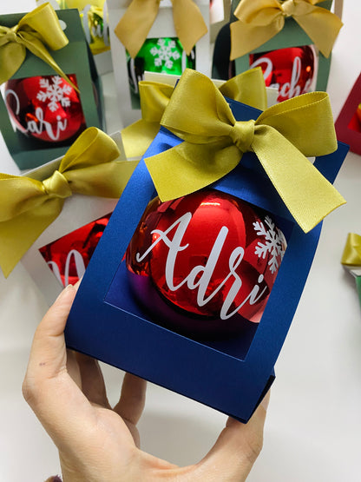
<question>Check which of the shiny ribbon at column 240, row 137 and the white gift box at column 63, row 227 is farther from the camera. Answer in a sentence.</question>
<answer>The white gift box is more distant.</answer>
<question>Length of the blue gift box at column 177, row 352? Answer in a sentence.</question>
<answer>I'd guess 14.8cm.</answer>
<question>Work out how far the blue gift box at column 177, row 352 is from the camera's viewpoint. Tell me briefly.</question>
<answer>Approximately 31.4cm.</answer>
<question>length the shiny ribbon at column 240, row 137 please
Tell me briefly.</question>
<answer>Estimated 9.6cm.</answer>
